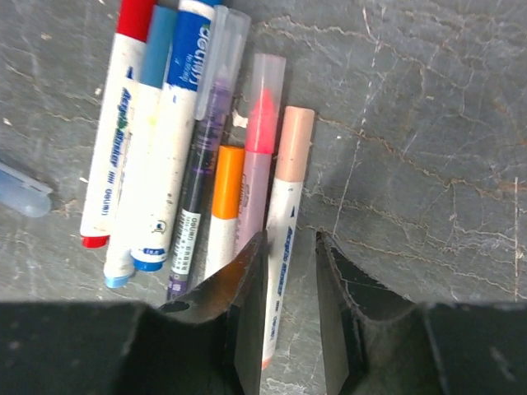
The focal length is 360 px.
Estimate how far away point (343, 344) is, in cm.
6.0
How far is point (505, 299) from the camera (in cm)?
16.6
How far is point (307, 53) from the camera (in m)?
0.15
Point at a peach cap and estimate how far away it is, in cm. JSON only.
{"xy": [299, 117], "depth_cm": 14.5}
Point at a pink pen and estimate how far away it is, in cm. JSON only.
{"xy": [270, 65], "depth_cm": 14.1}
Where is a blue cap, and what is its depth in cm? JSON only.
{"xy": [146, 267], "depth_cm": 15.5}
